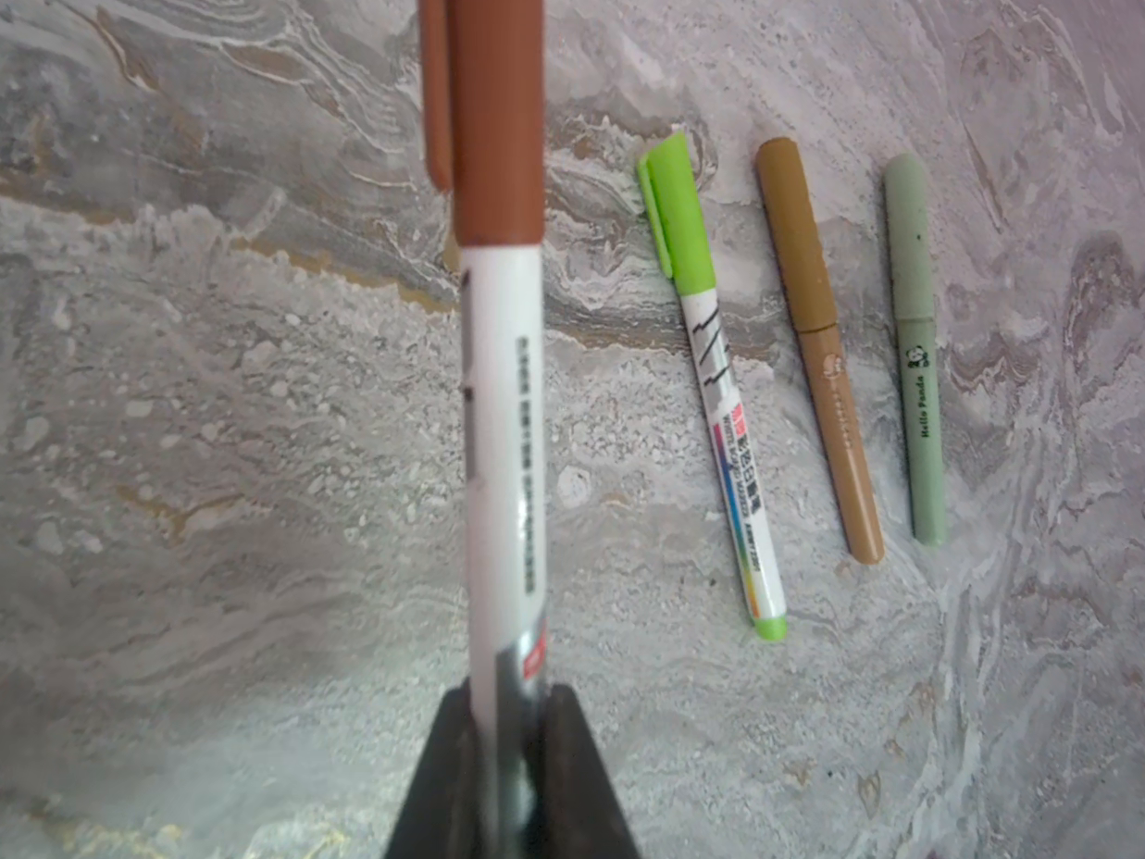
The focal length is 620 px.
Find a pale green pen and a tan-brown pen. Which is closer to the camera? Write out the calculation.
Pale green pen: at (905, 177), depth ≈ 23.5 cm
Tan-brown pen: at (776, 161), depth ≈ 19.6 cm
Comparison: 19.6 < 23.5
Closer: tan-brown pen
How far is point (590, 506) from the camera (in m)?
0.163
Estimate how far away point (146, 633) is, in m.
0.112
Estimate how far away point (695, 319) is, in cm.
17.7
